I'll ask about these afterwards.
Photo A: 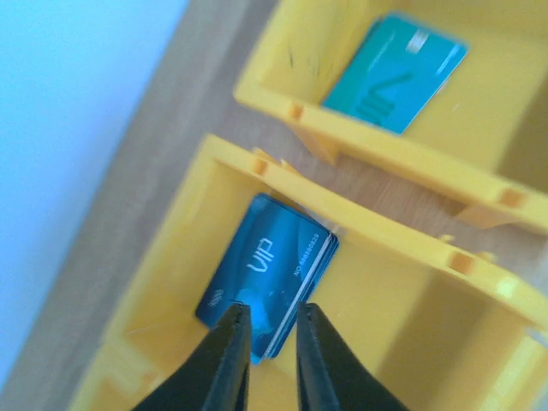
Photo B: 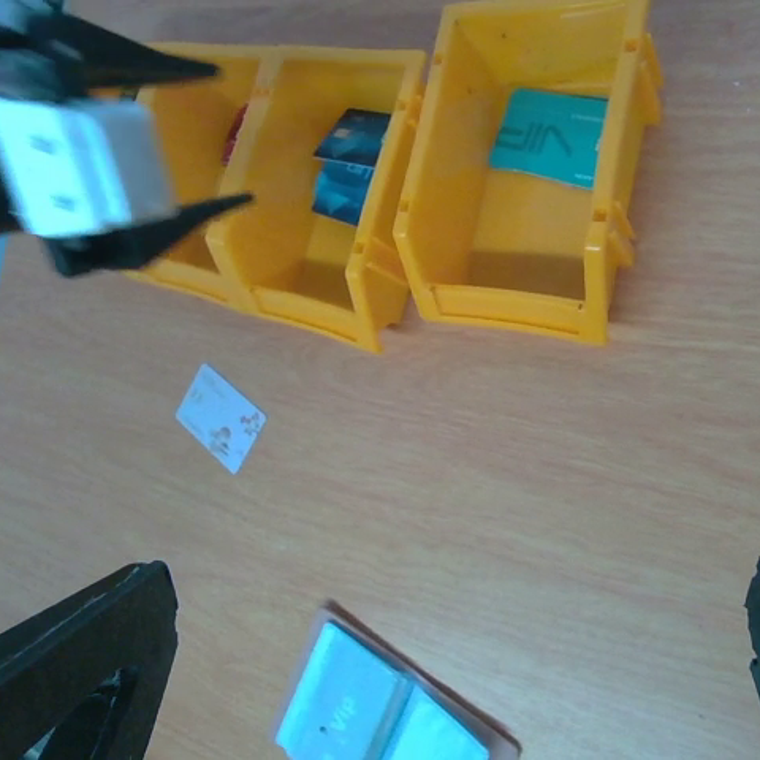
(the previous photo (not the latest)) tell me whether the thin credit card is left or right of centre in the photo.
right
